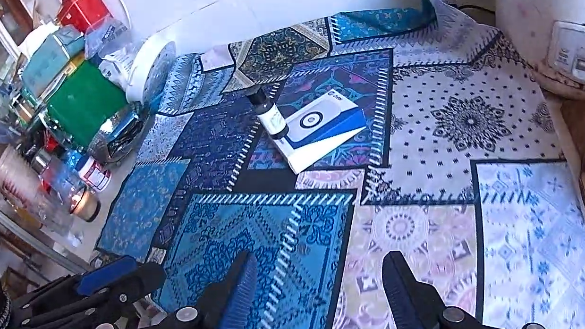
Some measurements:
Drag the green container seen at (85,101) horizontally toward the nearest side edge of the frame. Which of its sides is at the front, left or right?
Left

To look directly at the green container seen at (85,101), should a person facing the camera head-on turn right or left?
Right

